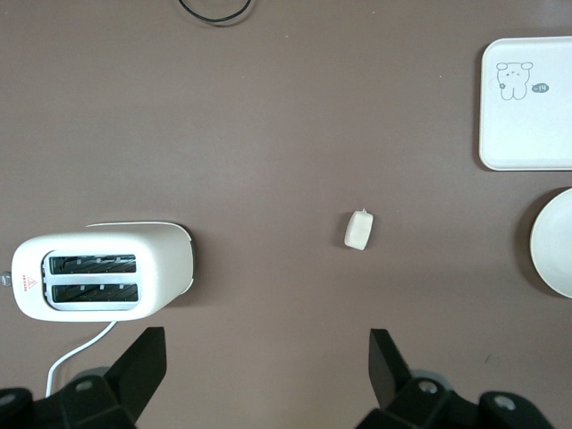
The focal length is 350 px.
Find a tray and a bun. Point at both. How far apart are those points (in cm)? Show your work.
Tray: pixel (529, 107), depth: about 58.9 cm
Bun: pixel (359, 231), depth: about 58.5 cm
Gap across the image: about 36.2 cm
Depth gap = 58.9 - 58.5 = 0.4 cm
Total distance = sqrt(gap across the image^2 + depth gap^2) = sqrt(36.2^2 + 0.4^2) = 36.2 cm
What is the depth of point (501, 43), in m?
0.584
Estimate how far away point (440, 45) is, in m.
0.595
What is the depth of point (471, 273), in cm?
61.8
